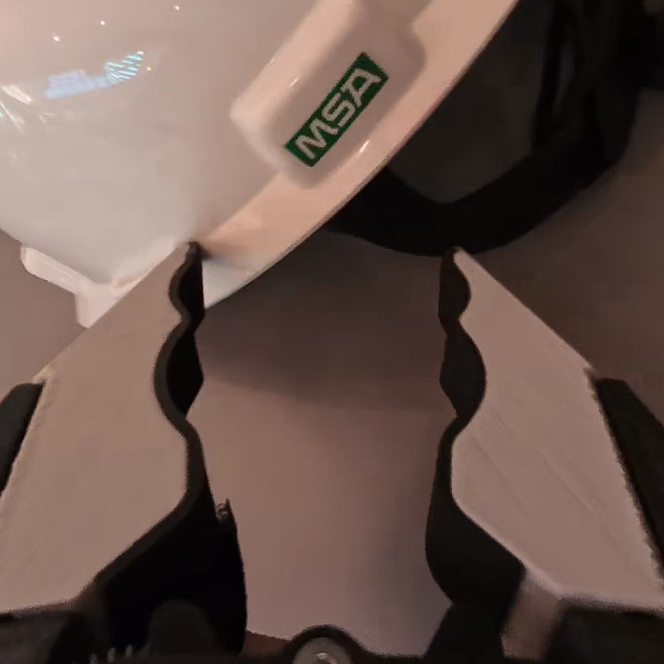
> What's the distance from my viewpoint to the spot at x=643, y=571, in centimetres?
6.6 centimetres.
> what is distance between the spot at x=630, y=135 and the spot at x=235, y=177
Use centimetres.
13.1 centimetres.
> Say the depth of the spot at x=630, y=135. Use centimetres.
18.0 centimetres.
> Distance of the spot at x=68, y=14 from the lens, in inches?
4.5 inches.
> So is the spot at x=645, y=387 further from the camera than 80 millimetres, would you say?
Yes.
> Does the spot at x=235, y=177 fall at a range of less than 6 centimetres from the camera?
No.
